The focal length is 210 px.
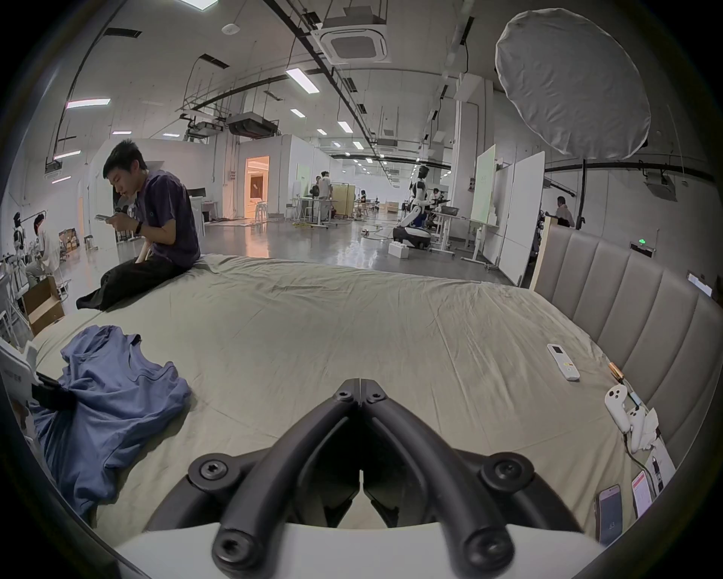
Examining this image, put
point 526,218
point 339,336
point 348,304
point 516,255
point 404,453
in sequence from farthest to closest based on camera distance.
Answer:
point 516,255, point 526,218, point 348,304, point 339,336, point 404,453

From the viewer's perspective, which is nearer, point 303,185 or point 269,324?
point 269,324

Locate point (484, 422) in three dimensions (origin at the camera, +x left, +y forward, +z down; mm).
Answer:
(-199, 267, 216)

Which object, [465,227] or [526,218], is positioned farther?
[465,227]

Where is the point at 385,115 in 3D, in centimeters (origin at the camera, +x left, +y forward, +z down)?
(-79.4, 555.5, -579.7)

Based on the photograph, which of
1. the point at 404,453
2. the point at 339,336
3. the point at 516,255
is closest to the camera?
the point at 404,453

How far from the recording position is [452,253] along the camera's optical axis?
3.715 m

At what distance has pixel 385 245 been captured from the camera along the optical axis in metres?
3.887

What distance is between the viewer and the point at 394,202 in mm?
6188

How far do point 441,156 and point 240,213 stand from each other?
701.0 cm

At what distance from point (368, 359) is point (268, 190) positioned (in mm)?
7452

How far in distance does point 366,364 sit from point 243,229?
18.589 ft

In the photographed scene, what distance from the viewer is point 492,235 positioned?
11.076 ft

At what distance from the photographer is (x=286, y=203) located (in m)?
6.331

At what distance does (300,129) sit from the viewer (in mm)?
5862

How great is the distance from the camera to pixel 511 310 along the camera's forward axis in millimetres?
651

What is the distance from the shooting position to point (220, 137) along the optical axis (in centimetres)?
491.8

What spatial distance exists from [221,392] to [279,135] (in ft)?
26.553

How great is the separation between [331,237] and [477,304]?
3.981 metres

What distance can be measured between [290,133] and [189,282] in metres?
7.753

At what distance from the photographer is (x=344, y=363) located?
391 millimetres

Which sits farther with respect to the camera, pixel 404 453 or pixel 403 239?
pixel 403 239

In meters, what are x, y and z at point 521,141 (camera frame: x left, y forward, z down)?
(-4.626, 4.027, -4.279)
